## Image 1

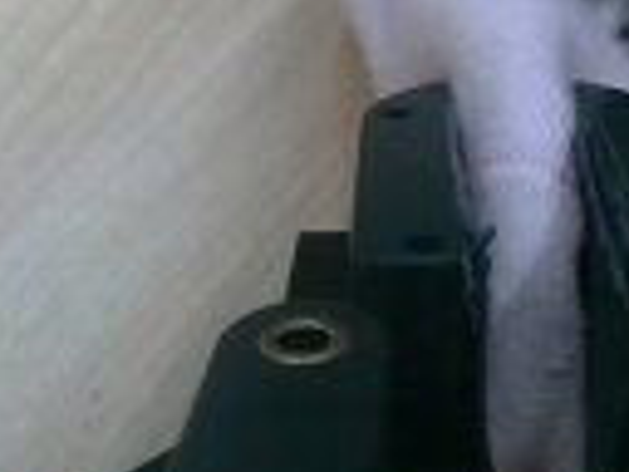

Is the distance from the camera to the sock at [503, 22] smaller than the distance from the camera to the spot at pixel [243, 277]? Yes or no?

Yes.

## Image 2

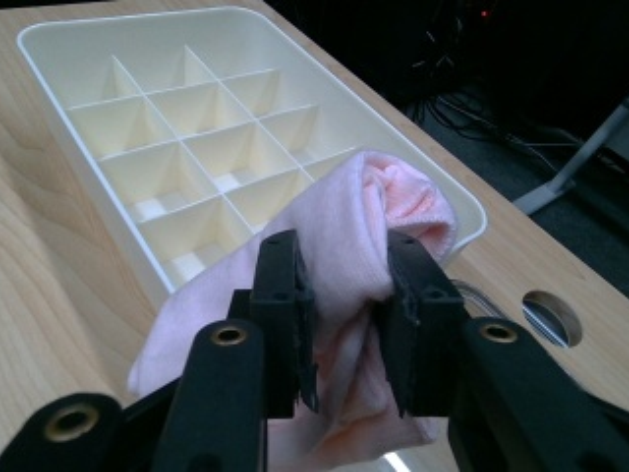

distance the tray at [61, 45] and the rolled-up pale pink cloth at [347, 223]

322 mm.

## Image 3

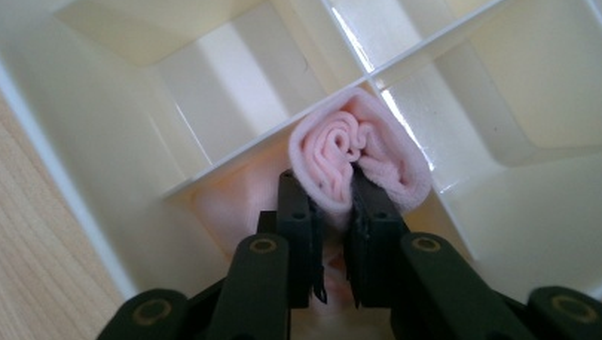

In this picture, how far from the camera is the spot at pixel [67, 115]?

67 mm.

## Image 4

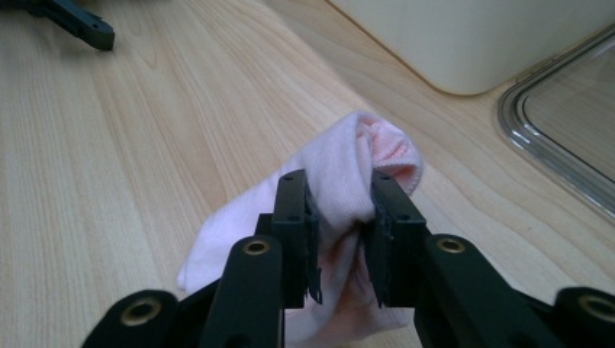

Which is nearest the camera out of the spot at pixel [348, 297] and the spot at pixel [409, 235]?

The spot at pixel [409, 235].

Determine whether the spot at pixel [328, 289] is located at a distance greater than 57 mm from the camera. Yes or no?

Yes.

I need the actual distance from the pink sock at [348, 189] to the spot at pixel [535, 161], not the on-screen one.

136 mm.

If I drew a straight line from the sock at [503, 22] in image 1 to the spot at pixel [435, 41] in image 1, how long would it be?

8 mm.

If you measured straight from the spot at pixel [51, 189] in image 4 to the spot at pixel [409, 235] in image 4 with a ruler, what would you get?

200 mm.

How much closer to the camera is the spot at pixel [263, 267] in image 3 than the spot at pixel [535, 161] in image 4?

103 mm.

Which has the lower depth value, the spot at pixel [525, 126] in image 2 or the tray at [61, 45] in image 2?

The tray at [61, 45] in image 2.

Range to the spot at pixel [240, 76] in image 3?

132 mm.

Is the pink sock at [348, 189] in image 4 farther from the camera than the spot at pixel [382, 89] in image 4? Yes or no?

No.

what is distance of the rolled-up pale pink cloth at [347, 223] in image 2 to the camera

85 mm.

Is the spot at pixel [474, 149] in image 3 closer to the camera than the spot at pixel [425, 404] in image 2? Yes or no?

No.

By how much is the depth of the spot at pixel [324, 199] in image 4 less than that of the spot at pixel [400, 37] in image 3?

46 mm.

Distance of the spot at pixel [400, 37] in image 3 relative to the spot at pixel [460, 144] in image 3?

51 mm.

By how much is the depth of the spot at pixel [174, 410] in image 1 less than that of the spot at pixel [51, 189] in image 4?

51 mm.

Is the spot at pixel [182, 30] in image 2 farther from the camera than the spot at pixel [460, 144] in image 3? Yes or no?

Yes.

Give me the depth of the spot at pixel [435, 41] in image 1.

111 mm.

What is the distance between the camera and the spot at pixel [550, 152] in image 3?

126 mm.

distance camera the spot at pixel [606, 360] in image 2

325 mm.

